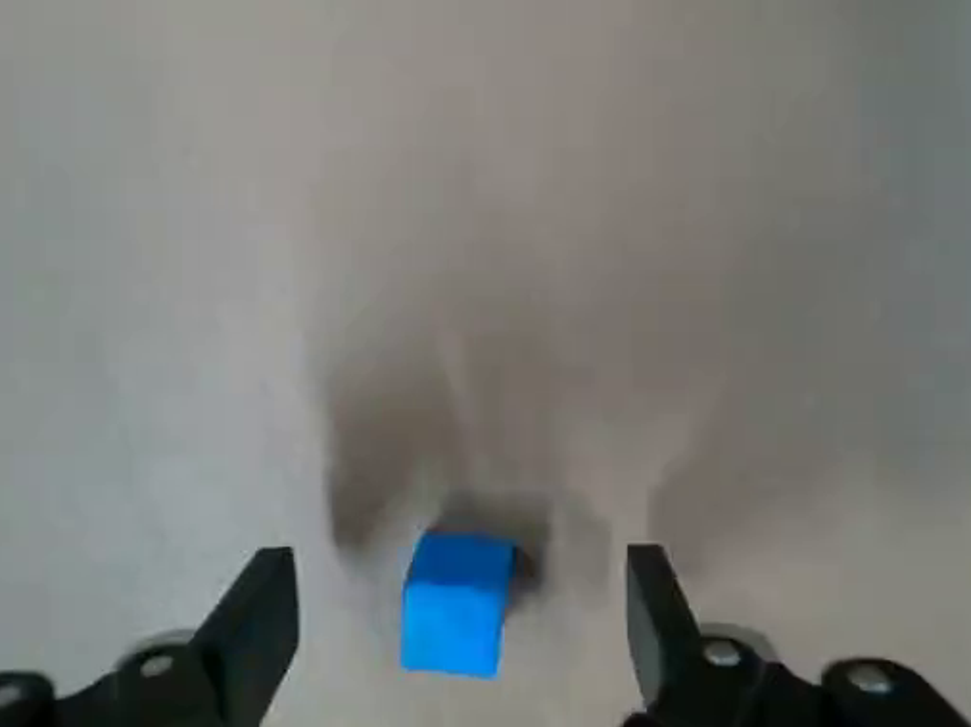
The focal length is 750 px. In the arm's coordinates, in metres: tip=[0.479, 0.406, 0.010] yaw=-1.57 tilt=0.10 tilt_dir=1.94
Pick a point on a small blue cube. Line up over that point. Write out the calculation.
Small blue cube: at (457, 605)
Where the gripper would land: (466, 564)
Error right in the picture ≈ 0.001 m
Error up in the picture ≈ 0.003 m
Picture right, in the arm's axes = (cos(yaw), sin(yaw)) = (cos(-1.57), sin(-1.57)) = (0.001, -1.000)
Picture up, in the arm's axes = (-sin(yaw), cos(yaw)) = (1.000, 0.001)
Move = error right · picture right + error up · picture up = 0.001 · (0.001, -1.000) + 0.003 · (1.000, 0.001) = (0.003, -0.001) m
New position = tip + move = (0.479, 0.406) + (0.003, -0.001) = (0.482, 0.405) m
Length of the move = √(0.003² + (-0.001)²) = 0.003 m
Lined up before the move (within 0.02 m)? 0.003 < 0.02, so yes
